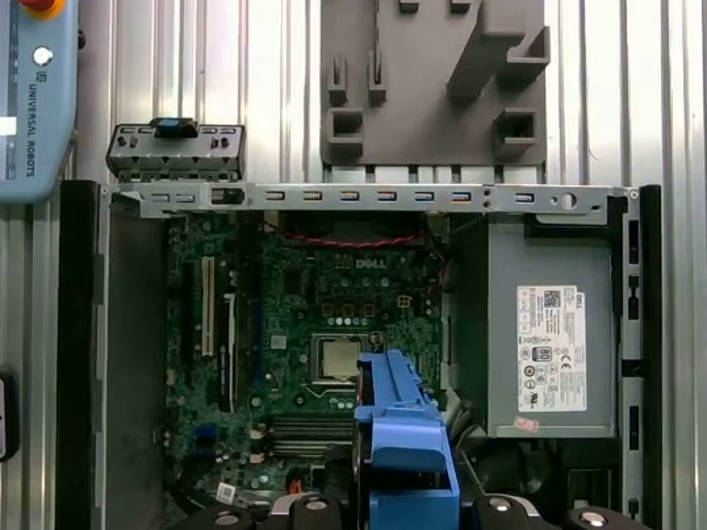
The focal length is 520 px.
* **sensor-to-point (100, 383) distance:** 31.3 cm.
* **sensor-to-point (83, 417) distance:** 30.8 cm.
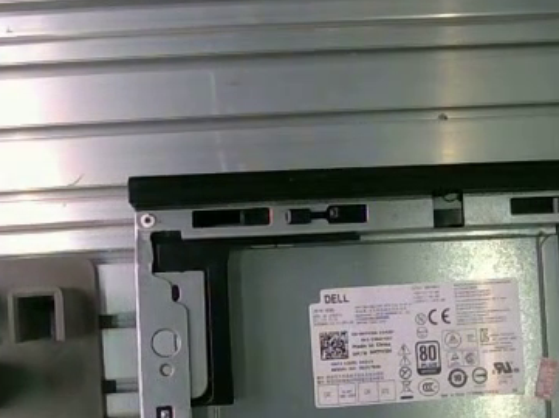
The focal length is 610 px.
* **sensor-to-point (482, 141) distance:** 40.2 cm.
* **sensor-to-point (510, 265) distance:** 22.7 cm.
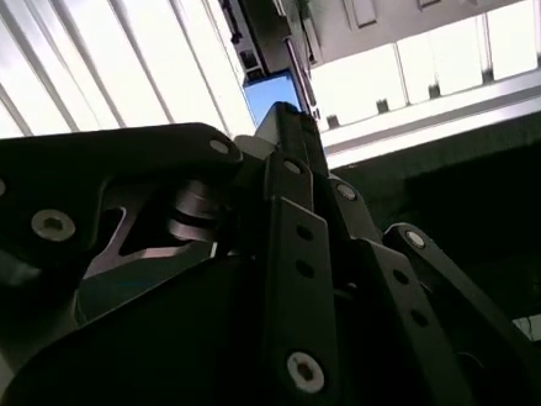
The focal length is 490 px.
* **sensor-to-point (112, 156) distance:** 9.4 cm.
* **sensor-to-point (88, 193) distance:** 8.3 cm.
